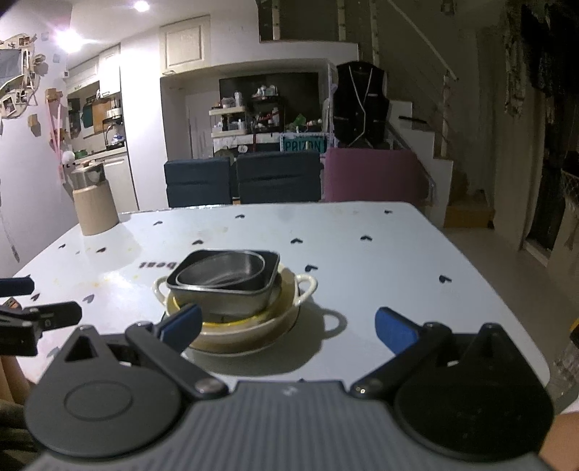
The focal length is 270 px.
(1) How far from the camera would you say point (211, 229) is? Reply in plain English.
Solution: The estimated depth of point (211, 229) from the camera is 69.1 centimetres.
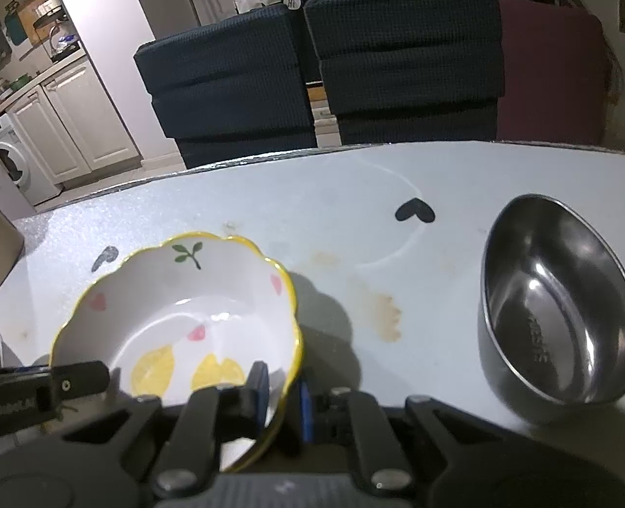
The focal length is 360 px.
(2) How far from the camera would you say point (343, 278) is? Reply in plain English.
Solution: The estimated depth of point (343, 278) from the camera is 21.6 centimetres.
